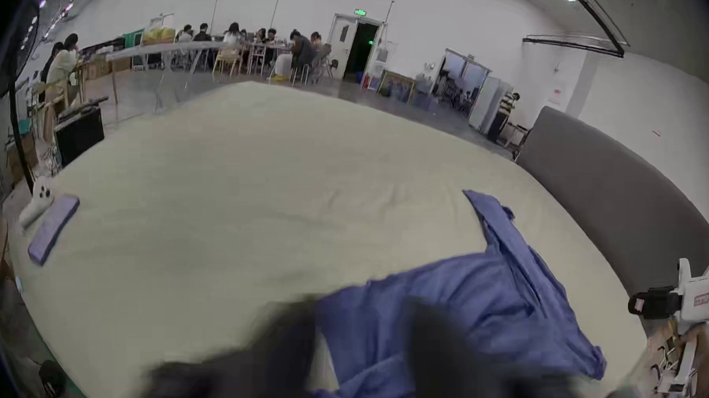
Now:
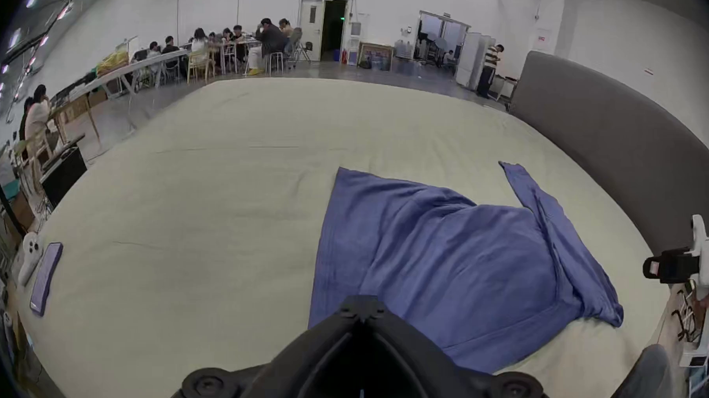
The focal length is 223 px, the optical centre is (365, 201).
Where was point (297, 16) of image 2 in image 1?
[329, 32]
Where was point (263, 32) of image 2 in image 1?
[295, 43]
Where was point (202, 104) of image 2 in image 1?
[235, 101]
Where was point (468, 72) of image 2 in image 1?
[482, 115]
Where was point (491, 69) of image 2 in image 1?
[504, 115]
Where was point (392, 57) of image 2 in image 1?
[412, 89]
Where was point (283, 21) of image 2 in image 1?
[315, 35]
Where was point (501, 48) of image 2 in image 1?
[517, 97]
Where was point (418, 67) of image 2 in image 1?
[434, 103]
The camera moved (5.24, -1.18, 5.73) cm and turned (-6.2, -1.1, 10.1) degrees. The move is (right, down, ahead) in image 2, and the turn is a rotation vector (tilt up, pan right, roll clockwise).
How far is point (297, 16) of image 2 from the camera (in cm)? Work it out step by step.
Same point in image 1: (329, 32)
Lens distortion: too large to triangulate
Depth by eye ~ 489.3 cm
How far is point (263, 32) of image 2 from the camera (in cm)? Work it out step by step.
Same point in image 1: (295, 43)
Lens distortion: too large to triangulate
Depth by eye ~ 325.2 cm
